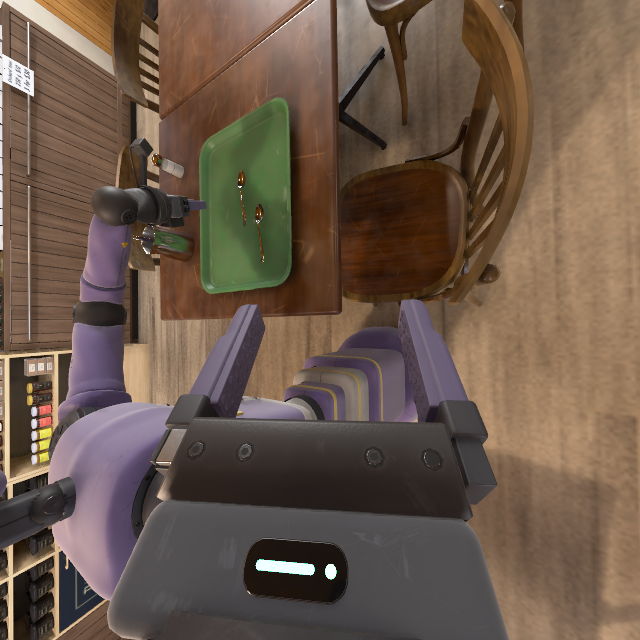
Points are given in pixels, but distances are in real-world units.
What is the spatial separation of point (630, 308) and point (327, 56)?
3.710 feet

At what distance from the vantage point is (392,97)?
1208mm

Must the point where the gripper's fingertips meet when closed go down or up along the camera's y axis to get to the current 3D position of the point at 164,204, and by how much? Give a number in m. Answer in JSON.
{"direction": "up", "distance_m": 0.214}

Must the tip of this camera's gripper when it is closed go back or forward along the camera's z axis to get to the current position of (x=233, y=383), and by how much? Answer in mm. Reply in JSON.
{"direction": "back", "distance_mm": 30}

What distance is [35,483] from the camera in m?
1.747

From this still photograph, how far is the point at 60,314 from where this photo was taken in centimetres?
195.0

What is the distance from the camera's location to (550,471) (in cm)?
91.6

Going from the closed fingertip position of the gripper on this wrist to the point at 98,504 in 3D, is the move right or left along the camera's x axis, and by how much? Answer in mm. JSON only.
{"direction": "left", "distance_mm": 208}

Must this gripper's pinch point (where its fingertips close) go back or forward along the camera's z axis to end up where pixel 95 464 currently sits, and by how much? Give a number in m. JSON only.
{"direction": "forward", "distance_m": 0.128}

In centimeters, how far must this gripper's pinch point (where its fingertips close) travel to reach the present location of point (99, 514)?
29.0

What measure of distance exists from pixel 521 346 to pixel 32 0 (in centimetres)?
450.8

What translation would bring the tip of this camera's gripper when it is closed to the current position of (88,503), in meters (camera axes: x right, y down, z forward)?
(-0.225, 0.177, 0.115)

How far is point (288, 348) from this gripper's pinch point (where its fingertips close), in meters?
1.418

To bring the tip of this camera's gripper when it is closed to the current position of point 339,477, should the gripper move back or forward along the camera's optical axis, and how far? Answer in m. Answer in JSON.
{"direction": "back", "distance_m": 0.072}

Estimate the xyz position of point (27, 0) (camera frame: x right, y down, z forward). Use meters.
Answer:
(-2.504, -2.735, 2.207)

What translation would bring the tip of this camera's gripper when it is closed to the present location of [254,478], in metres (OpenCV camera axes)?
(-0.019, 0.039, -0.071)

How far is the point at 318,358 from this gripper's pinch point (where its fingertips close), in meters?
0.698

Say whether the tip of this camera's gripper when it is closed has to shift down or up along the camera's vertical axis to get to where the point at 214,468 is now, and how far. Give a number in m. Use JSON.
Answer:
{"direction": "down", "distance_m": 0.038}

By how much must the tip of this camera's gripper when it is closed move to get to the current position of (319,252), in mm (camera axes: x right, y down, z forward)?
(-5, -141, 418)

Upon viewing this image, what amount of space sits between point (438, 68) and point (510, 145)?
1.143 meters
